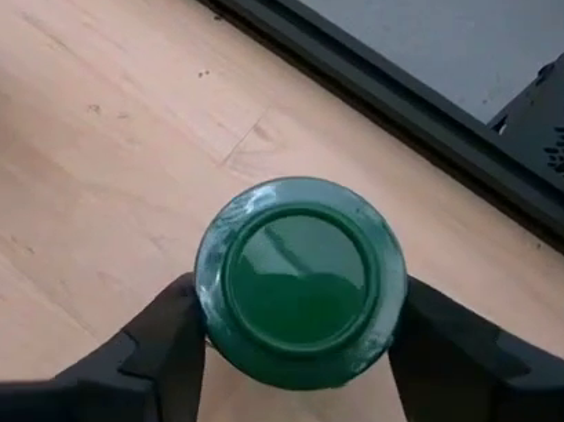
1. I'd like to know the width of the green-lidded jar @ (298, 282). (Unit: inches)
1.7
2. Distance between the bench @ (19, 202) and the green-lidded jar @ (298, 282) please
(Unit: inches)
6.6
3. Along the viewing direction, how far away is the bench @ (19, 202) (inches)?
8.2
4. Find the depth of the green-lidded jar @ (298, 282). (Unit: inches)
3.5
